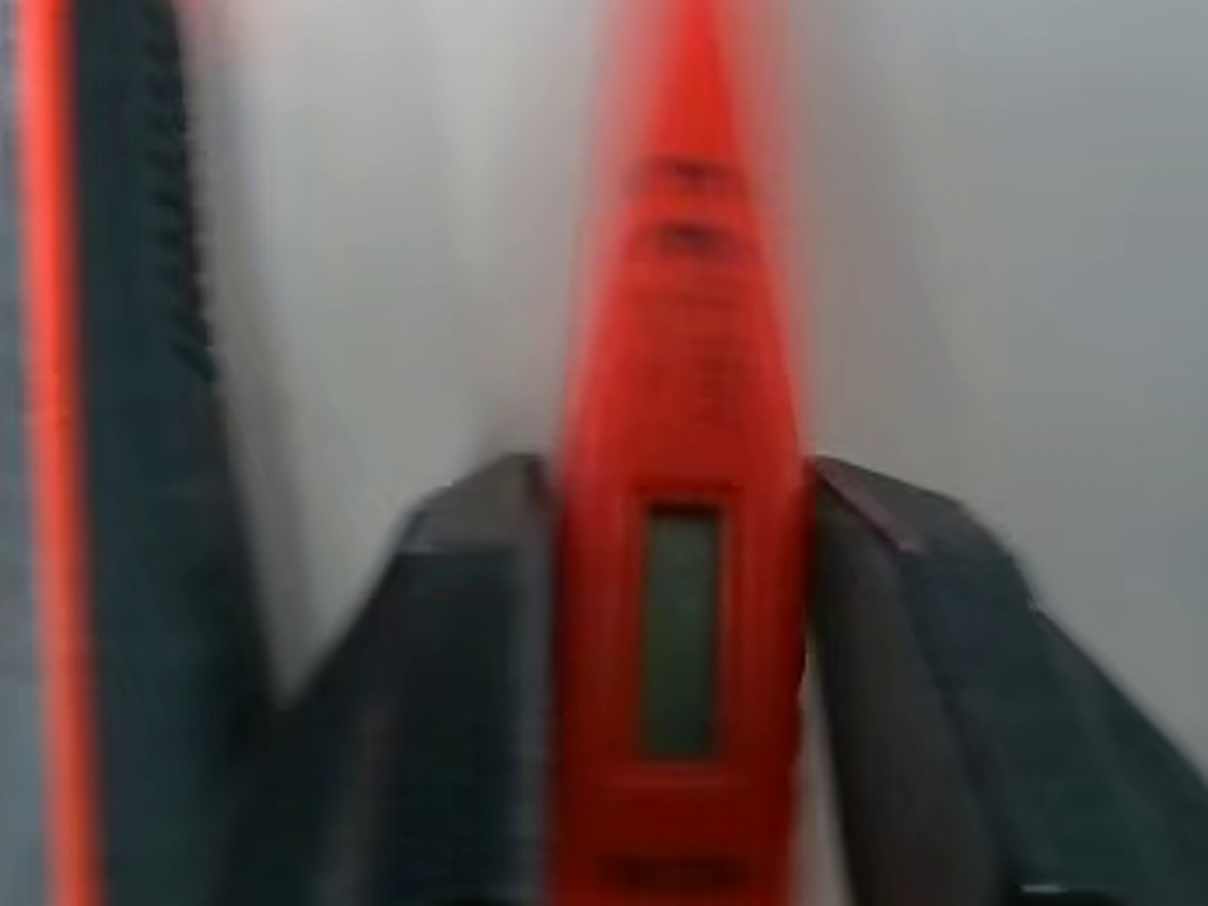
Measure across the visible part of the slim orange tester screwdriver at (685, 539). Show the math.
Real span ≈ 1.6 cm
Edge pixels: (559, 535), (807, 544)
Span in the image = √((807 - 559)² + (544 - 535)²) = 248 px
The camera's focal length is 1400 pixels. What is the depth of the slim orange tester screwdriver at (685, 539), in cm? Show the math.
Distance = focal length · real span / span in the image = 1400 · 1.6 / 248 = 9.0 cm
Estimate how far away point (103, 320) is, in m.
0.089
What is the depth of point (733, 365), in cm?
9.0
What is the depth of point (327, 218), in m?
0.103
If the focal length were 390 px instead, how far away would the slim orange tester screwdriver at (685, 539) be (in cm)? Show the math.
Distance = focal length · real span / span in the image = 390 · 1.6 / 248 = 2.5 cm
